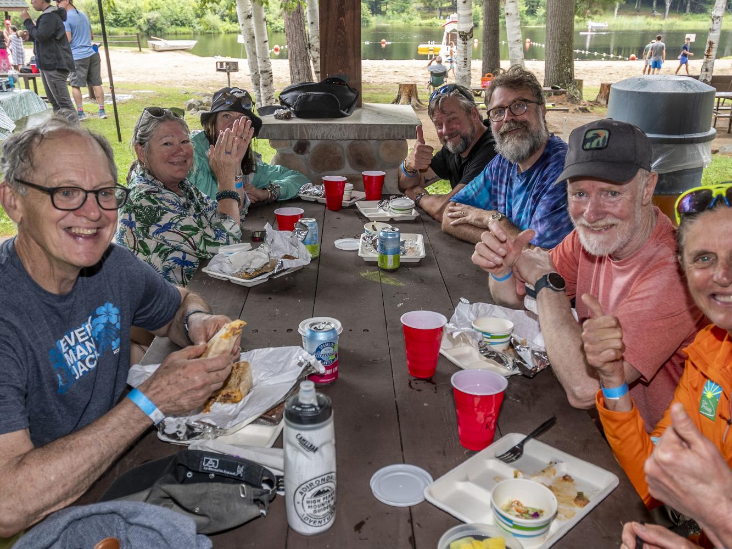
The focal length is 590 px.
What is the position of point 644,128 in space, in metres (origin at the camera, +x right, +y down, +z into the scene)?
(1.85, -0.97, 3.93)

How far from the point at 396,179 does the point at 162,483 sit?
157 inches

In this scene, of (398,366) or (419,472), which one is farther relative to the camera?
(398,366)

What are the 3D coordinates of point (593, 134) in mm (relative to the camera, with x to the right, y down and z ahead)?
(834, -513, 2169)

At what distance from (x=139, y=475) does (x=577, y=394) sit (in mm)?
1211

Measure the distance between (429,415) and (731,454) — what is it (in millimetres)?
772

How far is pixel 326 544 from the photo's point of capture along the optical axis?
1223 mm

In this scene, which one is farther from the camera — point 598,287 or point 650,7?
point 650,7

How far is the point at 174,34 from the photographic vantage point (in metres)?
36.4

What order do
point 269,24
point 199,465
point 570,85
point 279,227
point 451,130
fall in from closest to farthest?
1. point 199,465
2. point 279,227
3. point 451,130
4. point 570,85
5. point 269,24

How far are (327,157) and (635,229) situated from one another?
10.1ft

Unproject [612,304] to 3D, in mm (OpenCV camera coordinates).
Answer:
(894, 111, 2144)

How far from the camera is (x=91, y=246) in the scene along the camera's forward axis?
5.43 ft

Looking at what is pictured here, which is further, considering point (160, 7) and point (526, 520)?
point (160, 7)

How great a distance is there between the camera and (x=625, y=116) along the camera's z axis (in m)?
4.03

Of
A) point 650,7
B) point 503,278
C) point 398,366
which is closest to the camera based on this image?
point 398,366

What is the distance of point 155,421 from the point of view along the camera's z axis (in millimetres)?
1541

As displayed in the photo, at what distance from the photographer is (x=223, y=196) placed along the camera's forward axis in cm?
325

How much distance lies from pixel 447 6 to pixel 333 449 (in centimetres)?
5506

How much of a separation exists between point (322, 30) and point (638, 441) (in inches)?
162

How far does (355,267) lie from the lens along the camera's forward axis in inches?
112

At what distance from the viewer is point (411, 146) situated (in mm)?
9725

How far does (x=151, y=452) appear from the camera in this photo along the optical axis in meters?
1.53
